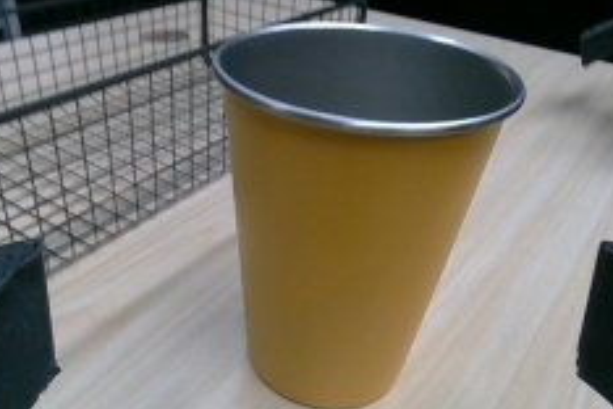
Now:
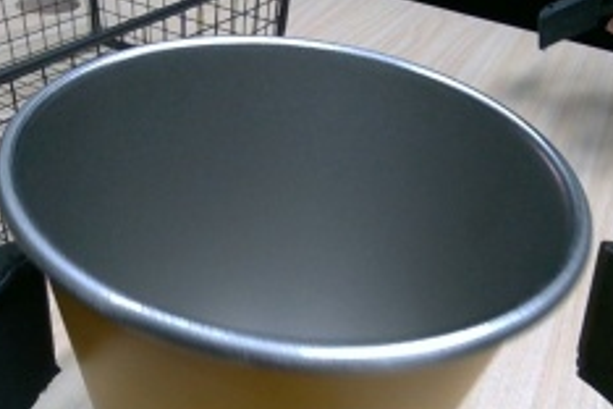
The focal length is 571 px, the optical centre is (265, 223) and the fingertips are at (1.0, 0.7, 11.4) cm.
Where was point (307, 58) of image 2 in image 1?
[366, 39]
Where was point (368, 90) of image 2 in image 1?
[411, 54]
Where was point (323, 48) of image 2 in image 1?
[383, 28]
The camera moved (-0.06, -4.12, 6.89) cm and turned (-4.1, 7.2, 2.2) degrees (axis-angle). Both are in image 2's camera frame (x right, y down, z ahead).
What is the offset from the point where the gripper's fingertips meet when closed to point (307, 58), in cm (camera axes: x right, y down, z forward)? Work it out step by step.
Match in image 1: (366, 39)
Lens distortion: small
Corrected for the turn = (366, 39) rotated by (4.1, -7.2, -2.2) degrees = (287, -7)
Shift in y = -7 - 58 = -65 px
Pixels from centre = -7 - 223 = -230 px
Depth = (focal length · move down - pixels from centre · move ahead) / shift = (571 · (-4.12) - (-230) · 6.89) / (-65) = (-2352.52 - (-1584.7)) / (-65) = -767.82 / (-65) = 11.8 cm
Right of the camera = (x - centre x) · depth / focal length = (307 - 265) · 11.8 / 571 = 0.9 cm
Down from the camera = (y - centre y) · depth / focal length = (58 - 223) · 11.8 / 571 = -3.4 cm
Offset = (right, down, depth) - fingertips = (0.9, -3.4, 11.8) - (1.0, 0.7, 11.4) = (-0.1, -4.1, 0.4) cm
Would the fingertips close on that exact spot? no
